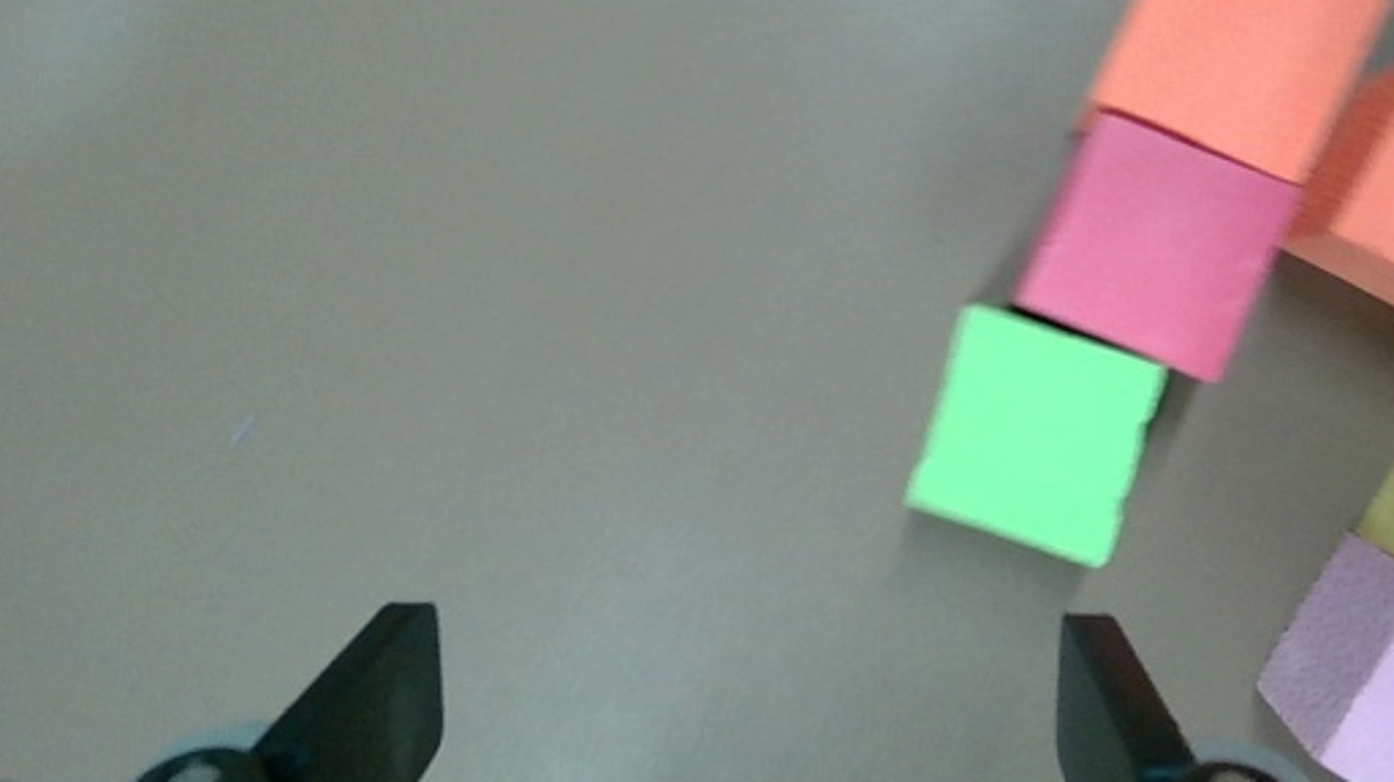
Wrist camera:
A graduated filter darkens the photo progressively toward its bottom edge. Which of the orange cube seen at column 1240, row 42 or the pink block seen at column 1164, row 232 gets darkened more?
Answer: the pink block
Scanning the photo from its left edge to its right, does the centre come after or before the orange cube seen at column 1240, row 42?
Answer: before
Was the camera aimed too far left to have the green block seen at column 1031, row 460 centred?
Answer: yes
